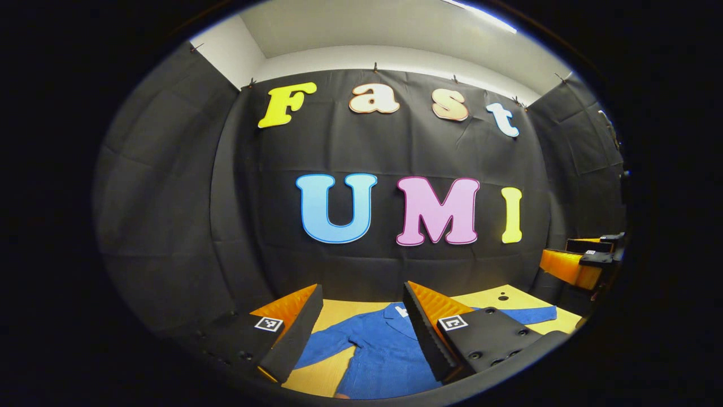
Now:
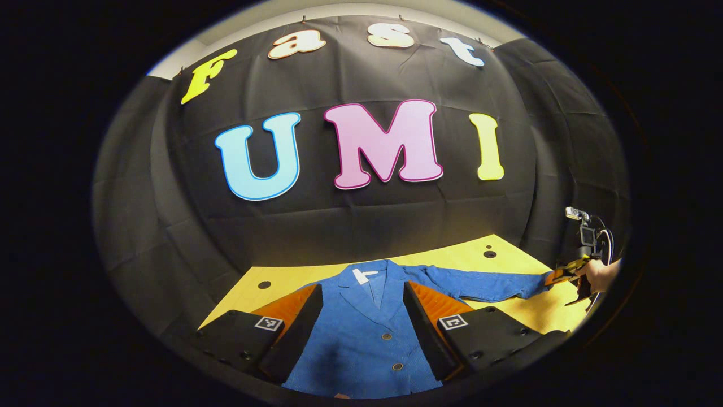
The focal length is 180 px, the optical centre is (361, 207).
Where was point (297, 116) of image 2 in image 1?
[374, 179]
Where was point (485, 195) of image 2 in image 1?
[505, 255]
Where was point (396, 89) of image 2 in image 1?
[452, 166]
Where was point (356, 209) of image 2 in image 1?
[407, 261]
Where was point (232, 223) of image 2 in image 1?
[293, 255]
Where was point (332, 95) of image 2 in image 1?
[405, 165]
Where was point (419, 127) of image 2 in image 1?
[465, 202]
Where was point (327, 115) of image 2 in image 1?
[400, 184]
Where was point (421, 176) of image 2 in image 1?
[461, 240]
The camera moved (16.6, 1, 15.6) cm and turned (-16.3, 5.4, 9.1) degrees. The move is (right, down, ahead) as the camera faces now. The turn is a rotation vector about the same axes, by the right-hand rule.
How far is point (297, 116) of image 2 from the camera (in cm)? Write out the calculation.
Match in image 1: (374, 179)
Lens distortion: too large to triangulate
Estimated depth ≈ 49.7 cm
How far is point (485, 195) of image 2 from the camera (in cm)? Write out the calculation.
Match in image 1: (505, 255)
Lens distortion: too large to triangulate
Estimated depth ≈ 63.1 cm
